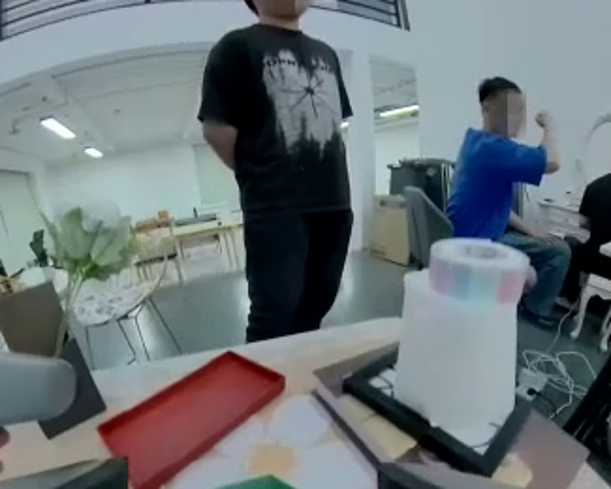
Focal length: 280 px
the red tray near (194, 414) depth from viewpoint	0.25 m
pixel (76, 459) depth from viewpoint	0.17 m
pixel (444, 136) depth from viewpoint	3.17 m
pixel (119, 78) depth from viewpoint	2.56 m
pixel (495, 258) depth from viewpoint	0.19 m
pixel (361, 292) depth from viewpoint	2.22 m
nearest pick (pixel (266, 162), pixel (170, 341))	pixel (266, 162)
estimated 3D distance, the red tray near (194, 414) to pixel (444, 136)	3.65 m
